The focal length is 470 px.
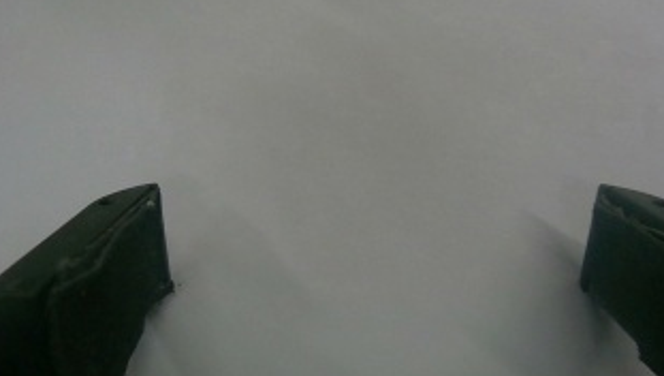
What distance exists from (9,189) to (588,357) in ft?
0.450

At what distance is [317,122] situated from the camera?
120 millimetres

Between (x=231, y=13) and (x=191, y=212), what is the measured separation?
6.4cm

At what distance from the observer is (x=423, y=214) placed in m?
0.109

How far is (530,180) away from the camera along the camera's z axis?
0.371 ft

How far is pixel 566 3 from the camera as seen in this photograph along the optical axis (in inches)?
5.46

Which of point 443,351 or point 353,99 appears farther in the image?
point 353,99

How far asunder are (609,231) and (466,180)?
0.127ft

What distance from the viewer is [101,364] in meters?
0.065

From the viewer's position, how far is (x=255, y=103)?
0.123 metres

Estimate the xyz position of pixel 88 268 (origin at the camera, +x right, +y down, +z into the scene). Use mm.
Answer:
(-33, 11, 62)

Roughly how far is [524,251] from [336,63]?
6.9 centimetres

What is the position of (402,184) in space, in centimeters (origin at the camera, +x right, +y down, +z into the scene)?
(1.7, -0.1, 11.3)

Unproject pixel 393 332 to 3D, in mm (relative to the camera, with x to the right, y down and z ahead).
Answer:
(13, 30, 99)

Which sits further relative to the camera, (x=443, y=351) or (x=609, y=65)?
(x=609, y=65)

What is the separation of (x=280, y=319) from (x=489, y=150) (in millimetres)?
65

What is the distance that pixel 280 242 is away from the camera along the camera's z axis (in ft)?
0.349

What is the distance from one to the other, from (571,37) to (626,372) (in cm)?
9.1

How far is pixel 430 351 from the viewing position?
0.318 ft

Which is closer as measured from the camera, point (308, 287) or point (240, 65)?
point (308, 287)

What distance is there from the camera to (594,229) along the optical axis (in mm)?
83
